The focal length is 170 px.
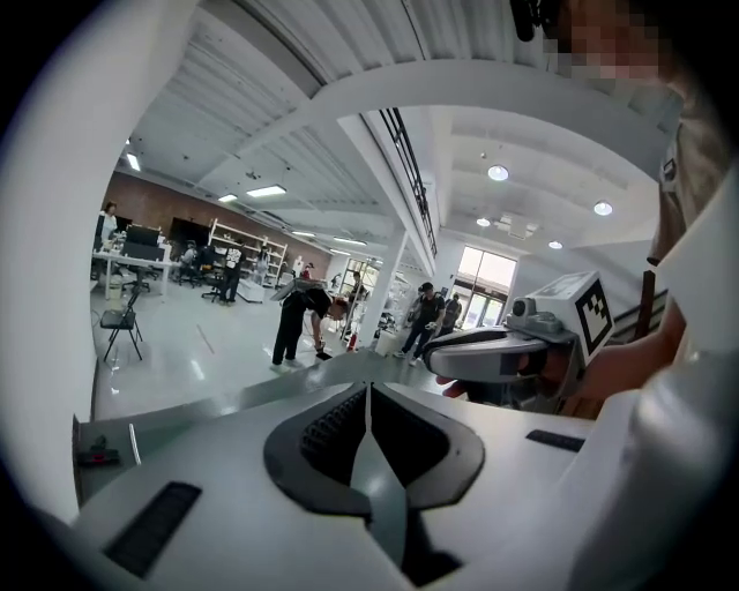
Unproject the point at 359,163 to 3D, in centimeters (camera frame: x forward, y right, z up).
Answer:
(158.9, -10.0, 143.9)

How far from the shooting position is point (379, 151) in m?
1.634

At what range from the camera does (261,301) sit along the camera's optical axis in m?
4.653

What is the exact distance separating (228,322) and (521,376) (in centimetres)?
389.8

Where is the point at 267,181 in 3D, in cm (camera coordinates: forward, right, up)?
(295.2, -212.7, 244.0)

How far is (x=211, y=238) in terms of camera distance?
13.694 feet

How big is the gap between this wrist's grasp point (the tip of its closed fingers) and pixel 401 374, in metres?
2.742

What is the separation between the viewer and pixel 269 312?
4204 mm

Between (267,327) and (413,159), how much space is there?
4.429m

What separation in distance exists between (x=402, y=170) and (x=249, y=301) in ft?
15.739

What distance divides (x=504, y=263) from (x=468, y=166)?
4.569 meters

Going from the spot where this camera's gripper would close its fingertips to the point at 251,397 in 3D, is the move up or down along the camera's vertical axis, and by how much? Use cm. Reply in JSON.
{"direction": "down", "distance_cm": 77.1}

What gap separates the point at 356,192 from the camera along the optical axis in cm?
280.0

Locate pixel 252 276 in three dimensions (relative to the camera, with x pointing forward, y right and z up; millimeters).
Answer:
(4969, -3736, 694)

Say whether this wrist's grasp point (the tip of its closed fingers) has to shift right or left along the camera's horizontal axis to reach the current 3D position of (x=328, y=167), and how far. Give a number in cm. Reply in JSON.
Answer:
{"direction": "left", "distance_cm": 61.2}

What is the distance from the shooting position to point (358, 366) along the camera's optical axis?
2.419 metres

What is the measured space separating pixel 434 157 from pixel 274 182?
3.949 metres

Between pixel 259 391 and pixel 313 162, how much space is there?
295.7 centimetres

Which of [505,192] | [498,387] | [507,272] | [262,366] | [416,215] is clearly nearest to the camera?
[498,387]

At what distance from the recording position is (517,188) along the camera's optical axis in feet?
13.393

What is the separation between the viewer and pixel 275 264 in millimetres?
5313

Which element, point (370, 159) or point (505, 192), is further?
point (505, 192)

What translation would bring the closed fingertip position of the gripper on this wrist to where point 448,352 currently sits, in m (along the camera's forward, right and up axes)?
(0.032, 0.062, 0.005)

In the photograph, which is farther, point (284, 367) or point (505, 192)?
point (505, 192)

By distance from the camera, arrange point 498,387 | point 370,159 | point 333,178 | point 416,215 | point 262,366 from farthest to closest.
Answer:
point 416,215 → point 333,178 → point 262,366 → point 370,159 → point 498,387

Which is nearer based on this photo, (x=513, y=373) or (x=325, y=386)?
(x=513, y=373)

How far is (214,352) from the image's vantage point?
1844 mm
